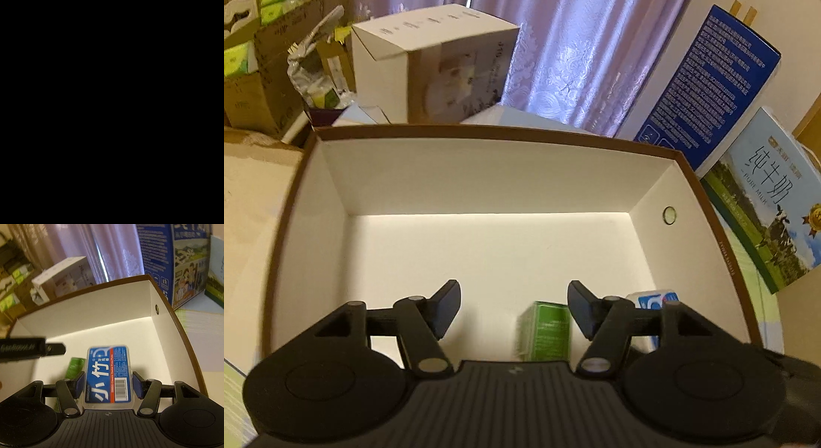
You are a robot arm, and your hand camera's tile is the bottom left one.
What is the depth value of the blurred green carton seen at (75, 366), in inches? Roughly 8 inches
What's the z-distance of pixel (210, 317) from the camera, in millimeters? Roughly 266 millimeters
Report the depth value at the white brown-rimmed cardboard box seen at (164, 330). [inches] Roughly 9 inches
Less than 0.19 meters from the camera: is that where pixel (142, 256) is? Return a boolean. False
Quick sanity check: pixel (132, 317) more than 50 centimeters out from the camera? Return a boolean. False
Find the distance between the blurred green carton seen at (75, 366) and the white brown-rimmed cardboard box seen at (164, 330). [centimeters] Roughly 17 centimeters
